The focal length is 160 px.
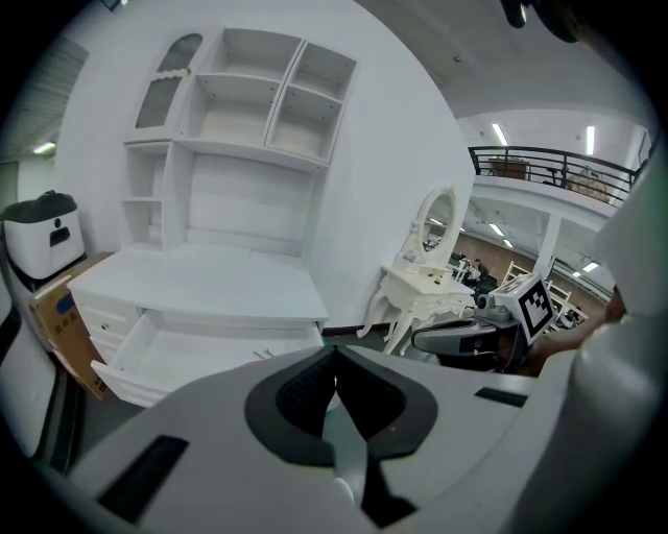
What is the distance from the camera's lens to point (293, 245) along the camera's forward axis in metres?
0.95

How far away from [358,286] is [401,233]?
1.884 ft

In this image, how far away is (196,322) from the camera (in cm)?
43.5

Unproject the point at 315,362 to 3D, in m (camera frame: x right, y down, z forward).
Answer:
(-0.009, 0.054, 0.083)

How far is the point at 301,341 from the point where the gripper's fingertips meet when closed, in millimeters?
485

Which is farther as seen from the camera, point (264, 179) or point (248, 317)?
point (264, 179)

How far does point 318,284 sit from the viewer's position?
45.53 inches

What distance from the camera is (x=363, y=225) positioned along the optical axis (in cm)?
109.2

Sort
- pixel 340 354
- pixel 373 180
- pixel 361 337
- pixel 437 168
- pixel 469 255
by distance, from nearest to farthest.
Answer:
pixel 340 354 → pixel 373 180 → pixel 437 168 → pixel 361 337 → pixel 469 255

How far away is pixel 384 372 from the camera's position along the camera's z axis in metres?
0.06

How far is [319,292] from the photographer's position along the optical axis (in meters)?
1.19

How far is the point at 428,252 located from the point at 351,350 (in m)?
1.63

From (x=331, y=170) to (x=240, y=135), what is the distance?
21.43 inches

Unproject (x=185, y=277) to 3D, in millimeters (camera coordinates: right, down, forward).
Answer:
(-525, 33, 445)

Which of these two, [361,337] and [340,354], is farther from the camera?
[361,337]

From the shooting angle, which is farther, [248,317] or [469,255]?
[469,255]

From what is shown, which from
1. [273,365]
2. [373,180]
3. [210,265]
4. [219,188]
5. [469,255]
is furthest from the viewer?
[469,255]

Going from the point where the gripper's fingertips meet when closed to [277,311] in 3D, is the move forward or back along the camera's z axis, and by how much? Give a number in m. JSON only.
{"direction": "forward", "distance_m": 0.345}

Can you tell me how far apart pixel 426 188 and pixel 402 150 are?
1.298ft

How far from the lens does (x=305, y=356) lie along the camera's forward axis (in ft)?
0.30

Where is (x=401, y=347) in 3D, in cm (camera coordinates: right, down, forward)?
(68.6, 78.8, 139.8)

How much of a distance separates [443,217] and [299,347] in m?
1.73

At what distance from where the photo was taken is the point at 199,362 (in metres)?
0.33

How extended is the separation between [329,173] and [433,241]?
1.39m

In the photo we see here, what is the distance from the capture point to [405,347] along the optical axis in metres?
1.34

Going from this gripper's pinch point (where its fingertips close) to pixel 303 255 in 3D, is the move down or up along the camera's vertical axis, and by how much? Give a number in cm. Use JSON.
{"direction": "up", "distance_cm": 13.2}

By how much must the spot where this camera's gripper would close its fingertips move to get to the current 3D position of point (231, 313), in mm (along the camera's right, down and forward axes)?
(-286, 70, 274)
